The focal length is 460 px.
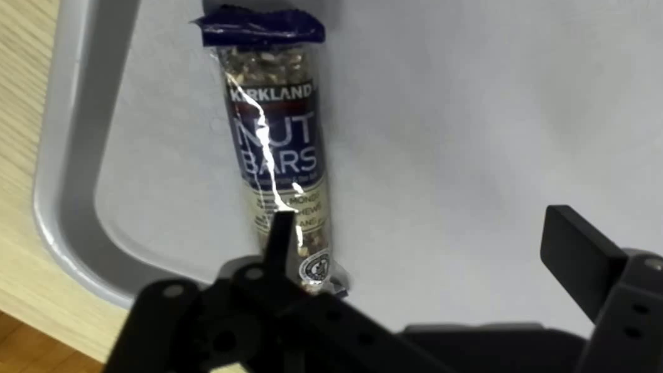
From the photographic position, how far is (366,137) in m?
0.197

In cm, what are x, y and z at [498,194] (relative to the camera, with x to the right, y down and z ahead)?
(7.7, 0.4, 21.2)

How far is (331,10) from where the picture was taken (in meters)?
0.168

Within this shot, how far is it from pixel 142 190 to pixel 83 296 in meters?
0.089

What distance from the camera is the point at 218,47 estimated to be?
0.549ft

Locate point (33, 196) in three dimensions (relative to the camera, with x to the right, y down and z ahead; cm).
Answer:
(-12.9, 0.4, 19.9)

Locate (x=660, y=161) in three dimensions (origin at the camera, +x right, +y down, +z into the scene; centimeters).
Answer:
(14.5, -1.1, 20.1)

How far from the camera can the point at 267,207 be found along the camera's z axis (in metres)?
0.194

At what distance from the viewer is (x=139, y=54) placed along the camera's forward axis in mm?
179

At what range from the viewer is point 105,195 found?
0.217m

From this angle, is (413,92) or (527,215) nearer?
(413,92)

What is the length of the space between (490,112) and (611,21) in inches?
2.10

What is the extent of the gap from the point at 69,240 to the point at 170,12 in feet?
0.389

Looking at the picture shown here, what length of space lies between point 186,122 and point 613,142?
183 mm

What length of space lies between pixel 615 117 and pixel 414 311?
139 mm

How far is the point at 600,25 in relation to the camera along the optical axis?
0.169m

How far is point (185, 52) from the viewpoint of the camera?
7.00 inches

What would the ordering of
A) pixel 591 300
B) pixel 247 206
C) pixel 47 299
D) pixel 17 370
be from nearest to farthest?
pixel 591 300 < pixel 247 206 < pixel 47 299 < pixel 17 370

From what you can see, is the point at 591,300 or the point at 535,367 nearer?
the point at 535,367

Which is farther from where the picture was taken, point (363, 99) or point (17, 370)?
point (17, 370)

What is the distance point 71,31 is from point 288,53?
0.247 ft

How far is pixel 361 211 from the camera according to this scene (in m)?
0.219

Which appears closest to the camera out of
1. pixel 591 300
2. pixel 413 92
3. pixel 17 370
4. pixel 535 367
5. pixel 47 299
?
pixel 535 367
